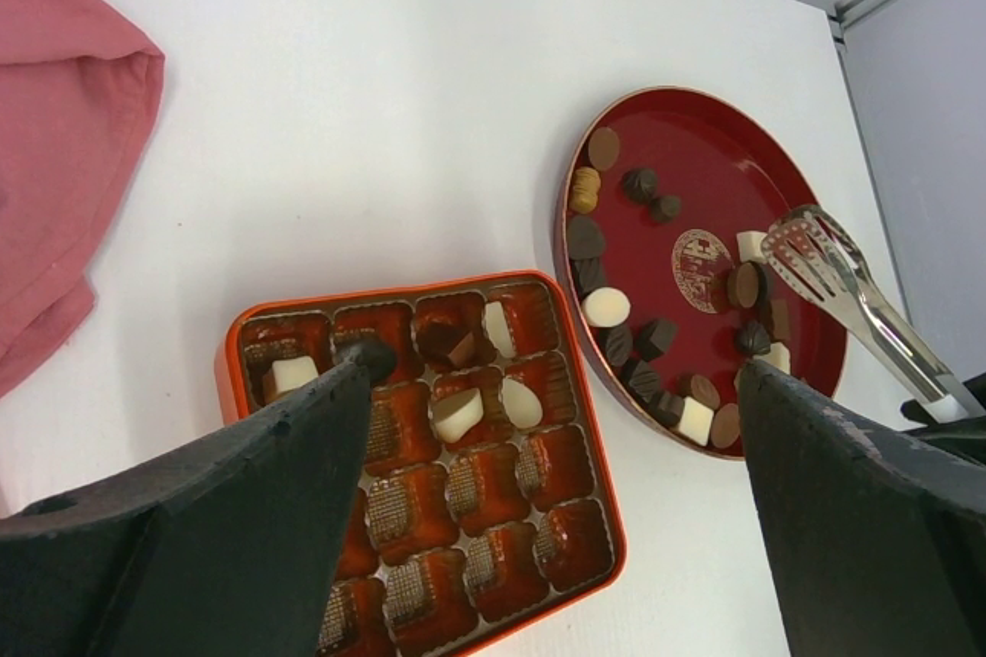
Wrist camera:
Q1. If the pink cloth at pixel 29,67 were pushed directly toward the centre of the photo, which way would it move in the image, right or left?
1. left
2. right
A1. 2

Q2. Which half of the photo could you skip when looking for the pink cloth at pixel 29,67, right or left?
1. right
2. left
A2. 1

